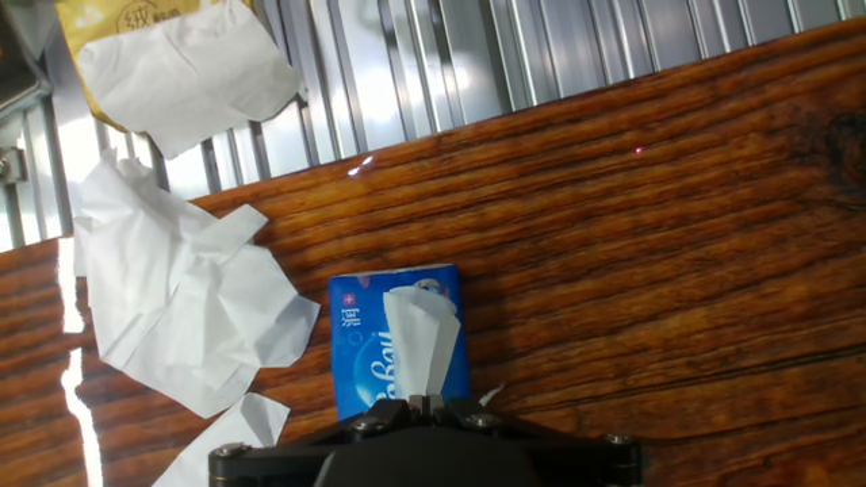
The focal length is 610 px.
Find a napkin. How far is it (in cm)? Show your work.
Position in the image: (187, 76)
Edge pixels: (103, 111), (272, 41)
Size in pixels = sqrt((272 - 103)^2 + (111 - 41)^2) = 183 px
Actual size: about 12.8 cm
Depth = focal length * actual size / size in pixels = 610 * 12.8 / 183 = 42.7 cm
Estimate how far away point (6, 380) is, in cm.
47.1
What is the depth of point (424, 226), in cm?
47.8
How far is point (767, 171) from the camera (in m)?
0.48
